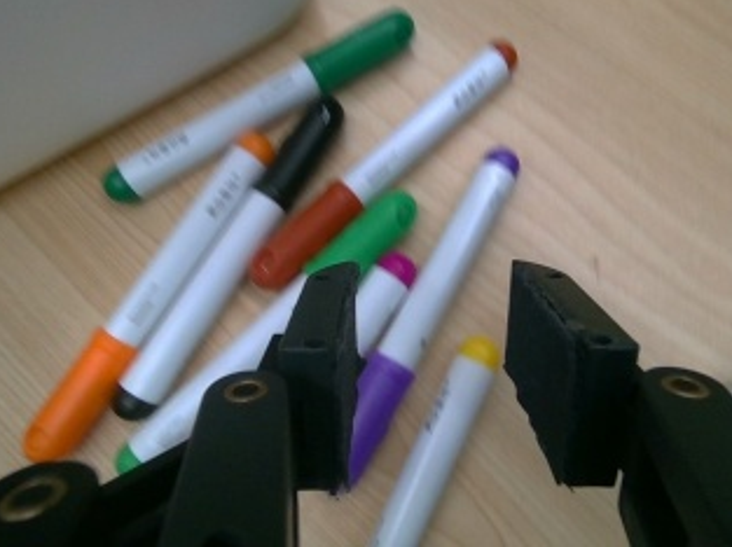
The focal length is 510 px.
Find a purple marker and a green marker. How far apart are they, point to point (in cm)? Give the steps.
Purple marker: at (396, 356), depth ≈ 16.9 cm
Green marker: at (377, 38), depth ≈ 19.7 cm
Difference across the image ≈ 11.8 cm
Depth difference = 19.7 − 16.9 = 2.8 cm
Distance = √(difference across the image² + depth difference²) = √(11.8² + 2.8²) = 12.1 cm
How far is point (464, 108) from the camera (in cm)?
19.3
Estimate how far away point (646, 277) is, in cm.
19.0
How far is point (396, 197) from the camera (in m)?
0.181
